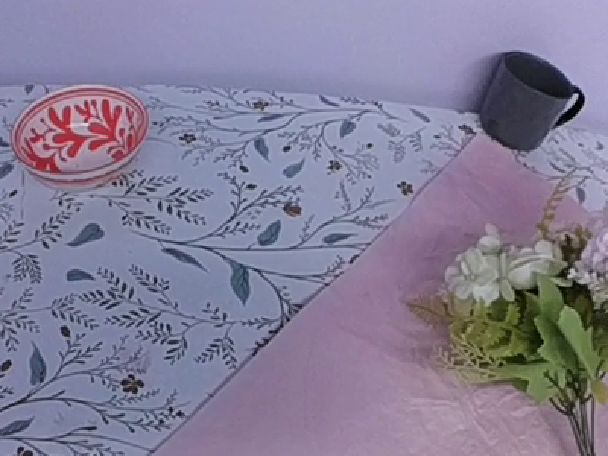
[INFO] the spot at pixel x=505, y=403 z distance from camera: 35.7 centimeters
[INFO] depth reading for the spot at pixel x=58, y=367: 31.7 centimeters
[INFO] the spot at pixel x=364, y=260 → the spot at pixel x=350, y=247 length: 1.7 centimeters
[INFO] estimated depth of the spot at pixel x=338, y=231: 43.8 centimeters
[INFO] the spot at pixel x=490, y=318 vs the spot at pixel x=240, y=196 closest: the spot at pixel x=490, y=318
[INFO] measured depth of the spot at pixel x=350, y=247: 43.0 centimeters
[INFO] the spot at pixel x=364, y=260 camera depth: 42.2 centimeters
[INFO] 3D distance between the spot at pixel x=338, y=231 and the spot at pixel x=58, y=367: 24.8 centimeters
